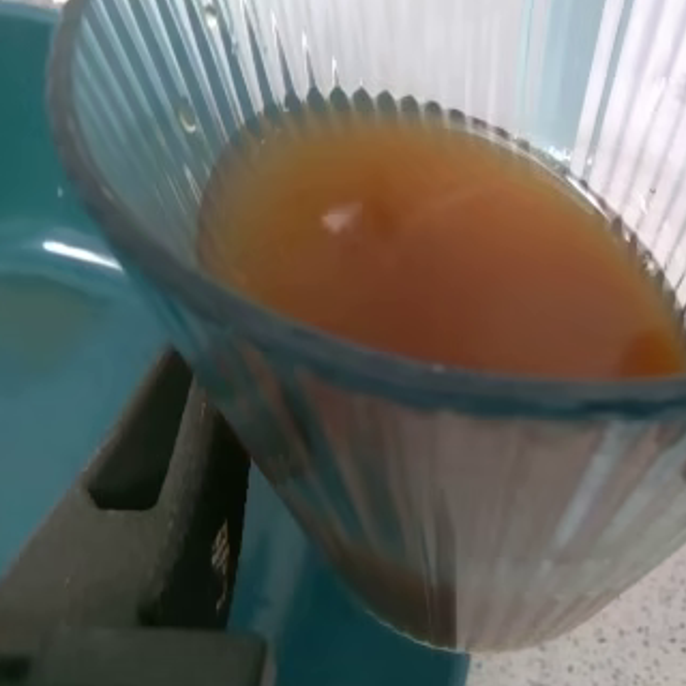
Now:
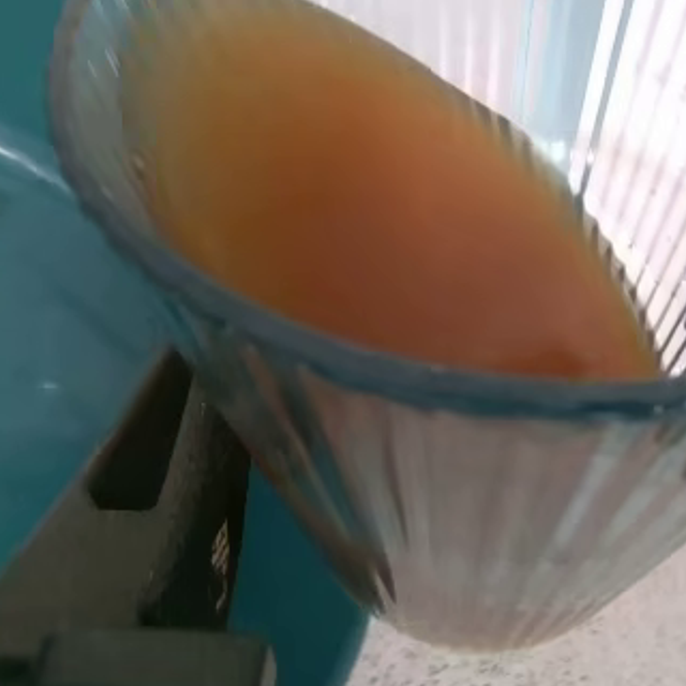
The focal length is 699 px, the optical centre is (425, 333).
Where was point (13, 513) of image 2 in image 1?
hidden
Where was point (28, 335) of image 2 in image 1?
hidden
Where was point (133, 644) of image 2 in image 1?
on the gripper
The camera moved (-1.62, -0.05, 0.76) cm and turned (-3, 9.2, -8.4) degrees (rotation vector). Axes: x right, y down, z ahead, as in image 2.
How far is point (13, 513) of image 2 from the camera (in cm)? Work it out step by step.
Match in image 1: hidden, so can't triangulate
Depth: about 20.4 cm
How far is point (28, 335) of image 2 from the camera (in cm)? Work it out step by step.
Match in image 1: hidden, so can't triangulate
Depth: about 22.1 cm
